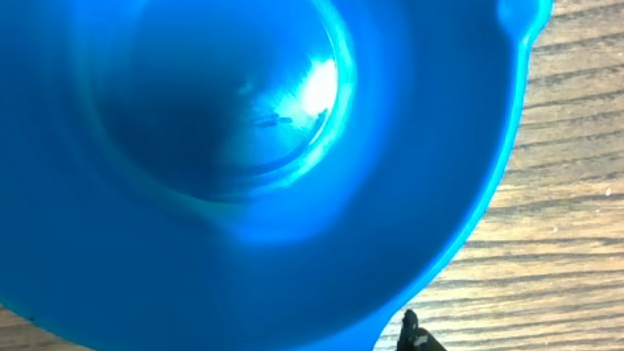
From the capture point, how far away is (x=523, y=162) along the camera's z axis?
4.55 inches

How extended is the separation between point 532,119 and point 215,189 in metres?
0.085

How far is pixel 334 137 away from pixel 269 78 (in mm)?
20

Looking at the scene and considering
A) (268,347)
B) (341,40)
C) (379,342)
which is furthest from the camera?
(379,342)

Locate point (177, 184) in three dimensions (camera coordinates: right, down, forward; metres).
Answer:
(-0.031, 0.002, 0.102)

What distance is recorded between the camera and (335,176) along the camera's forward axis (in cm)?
10.0

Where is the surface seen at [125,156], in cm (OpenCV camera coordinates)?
(-4.2, -0.4, 9.9)

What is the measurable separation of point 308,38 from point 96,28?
0.146 feet

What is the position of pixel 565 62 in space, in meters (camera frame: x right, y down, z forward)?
(0.067, -0.030, 0.111)

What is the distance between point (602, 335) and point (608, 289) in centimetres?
1.7

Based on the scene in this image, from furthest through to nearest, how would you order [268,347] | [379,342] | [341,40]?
[379,342] → [341,40] → [268,347]

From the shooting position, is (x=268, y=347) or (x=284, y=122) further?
(x=284, y=122)

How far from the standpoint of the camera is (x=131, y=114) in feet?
0.323

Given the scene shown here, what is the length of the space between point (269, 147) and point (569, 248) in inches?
3.72

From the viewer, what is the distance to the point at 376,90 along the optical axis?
9.8 centimetres

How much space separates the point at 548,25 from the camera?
10.8cm

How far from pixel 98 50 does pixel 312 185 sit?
2.13 inches

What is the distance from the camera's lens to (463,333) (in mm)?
126

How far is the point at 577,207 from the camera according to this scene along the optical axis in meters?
0.121

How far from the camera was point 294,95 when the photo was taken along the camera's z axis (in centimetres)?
10.1

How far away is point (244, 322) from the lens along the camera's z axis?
70 mm

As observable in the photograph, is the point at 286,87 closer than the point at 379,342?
Yes
